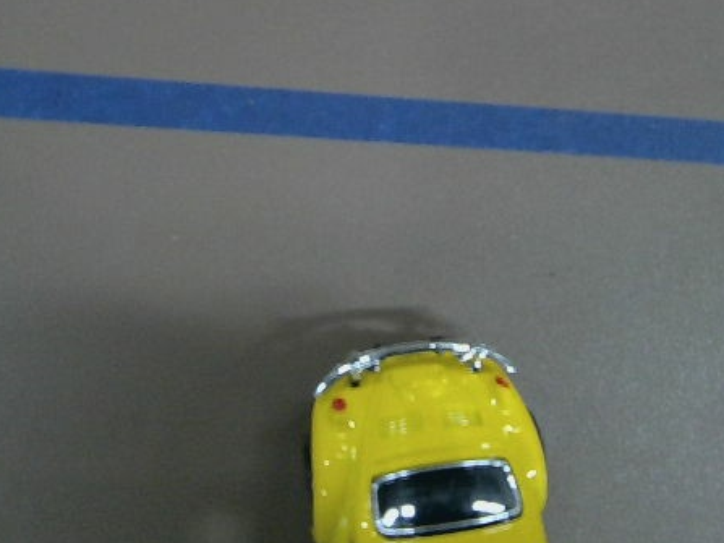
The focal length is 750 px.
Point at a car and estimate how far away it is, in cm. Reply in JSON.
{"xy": [426, 448], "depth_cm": 13.6}
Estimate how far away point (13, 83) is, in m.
0.15
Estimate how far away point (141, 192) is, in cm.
15.7
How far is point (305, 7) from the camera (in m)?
0.16
